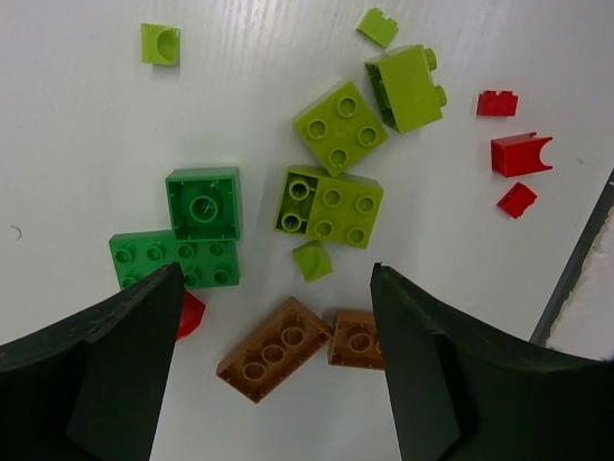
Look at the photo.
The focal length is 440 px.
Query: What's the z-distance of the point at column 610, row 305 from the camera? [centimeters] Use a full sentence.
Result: The point at column 610, row 305 lies at roughly 25.1 cm from the camera.
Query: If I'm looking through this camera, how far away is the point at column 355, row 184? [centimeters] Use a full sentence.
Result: In camera coordinates, the point at column 355, row 184 has a depth of 20.5 cm.
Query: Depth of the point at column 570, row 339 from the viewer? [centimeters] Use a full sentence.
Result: The point at column 570, row 339 appears at a camera distance of 25.8 cm.
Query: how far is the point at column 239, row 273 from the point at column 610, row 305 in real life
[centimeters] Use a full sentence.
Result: Between the point at column 610, row 305 and the point at column 239, row 273, the distance is 20.9 cm.
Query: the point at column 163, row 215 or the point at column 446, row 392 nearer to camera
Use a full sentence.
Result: Between the point at column 163, row 215 and the point at column 446, row 392, the one closer to the camera is the point at column 446, row 392.
